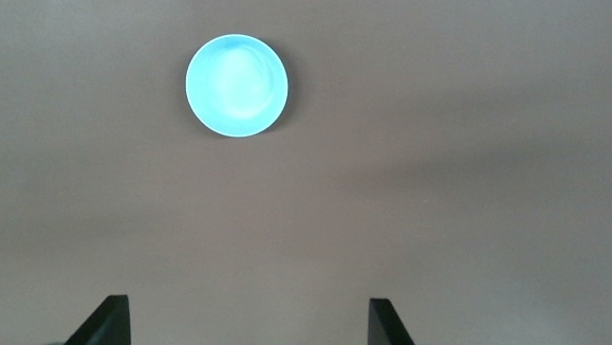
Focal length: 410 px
Along the approach vector, what's the offset from the TCP to the blue bowl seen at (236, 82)? Give it in centimeters. Approx. 37.0 cm
how much sideways and how much vertical for the gripper to target the blue bowl
Give it in centimeters. 4.1 cm to the left / 11.4 cm up
